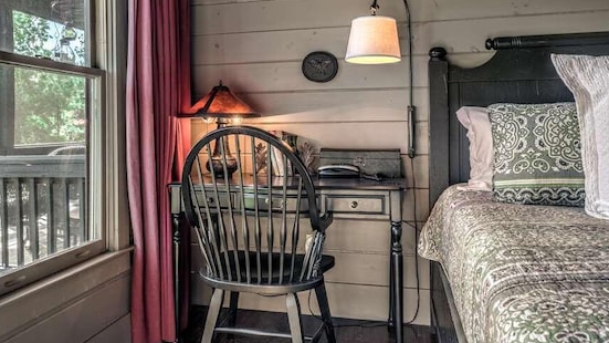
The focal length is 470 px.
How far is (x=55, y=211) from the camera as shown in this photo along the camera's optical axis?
6.01 feet

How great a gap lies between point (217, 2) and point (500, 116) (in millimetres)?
1659

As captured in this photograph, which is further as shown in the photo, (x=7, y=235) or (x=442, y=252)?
(x=442, y=252)

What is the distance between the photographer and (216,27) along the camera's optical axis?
8.80ft

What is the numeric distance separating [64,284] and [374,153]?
5.06ft

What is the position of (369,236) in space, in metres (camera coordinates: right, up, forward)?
(0.35, -0.35, 2.59)

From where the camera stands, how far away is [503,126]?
1.92 meters

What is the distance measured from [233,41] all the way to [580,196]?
1.87m

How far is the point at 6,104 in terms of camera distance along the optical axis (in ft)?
5.09

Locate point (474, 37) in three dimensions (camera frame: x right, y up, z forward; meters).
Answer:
(0.86, 0.68, 2.40)

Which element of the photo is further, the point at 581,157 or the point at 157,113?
the point at 157,113

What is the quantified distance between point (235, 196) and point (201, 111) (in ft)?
1.67

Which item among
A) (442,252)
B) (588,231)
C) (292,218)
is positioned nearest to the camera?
(588,231)

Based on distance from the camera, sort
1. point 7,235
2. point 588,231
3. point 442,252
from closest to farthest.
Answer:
1. point 588,231
2. point 7,235
3. point 442,252

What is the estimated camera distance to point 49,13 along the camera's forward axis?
1.77 m

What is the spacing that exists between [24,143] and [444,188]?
1871mm

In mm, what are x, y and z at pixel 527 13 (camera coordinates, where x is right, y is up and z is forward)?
(1100, 778, 2356)

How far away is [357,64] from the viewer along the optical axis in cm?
253

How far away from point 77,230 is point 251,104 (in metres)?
1.14

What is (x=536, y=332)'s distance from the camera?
702 mm

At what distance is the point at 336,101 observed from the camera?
256 centimetres

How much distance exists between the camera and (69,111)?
1896 millimetres
